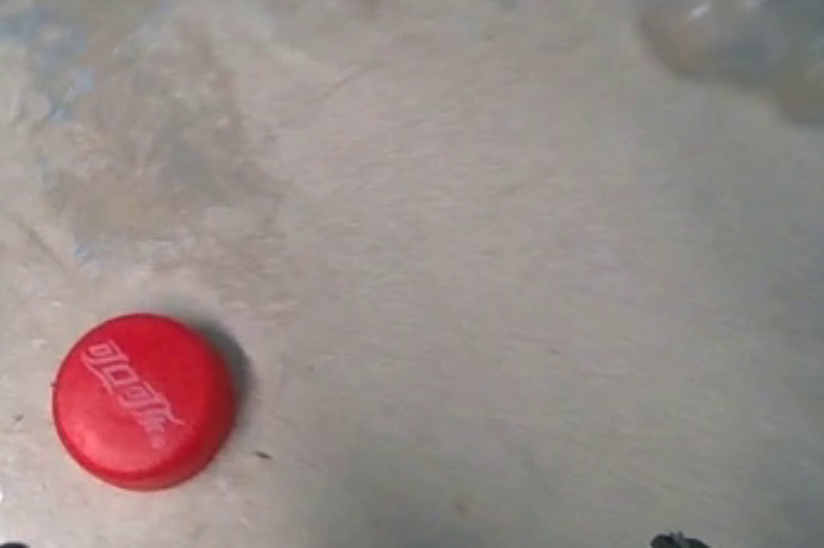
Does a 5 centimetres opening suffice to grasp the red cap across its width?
yes
